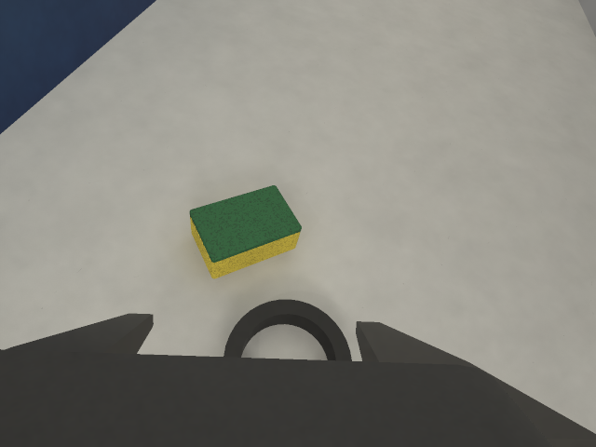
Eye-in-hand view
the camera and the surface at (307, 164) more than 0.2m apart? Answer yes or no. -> yes
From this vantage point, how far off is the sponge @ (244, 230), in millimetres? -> ~347mm
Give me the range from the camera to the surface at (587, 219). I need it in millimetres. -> ~494mm
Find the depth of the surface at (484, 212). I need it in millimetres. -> ~469mm
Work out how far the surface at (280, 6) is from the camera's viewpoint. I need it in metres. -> ~0.684m
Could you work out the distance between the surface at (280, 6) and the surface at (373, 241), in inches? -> ~19.9in
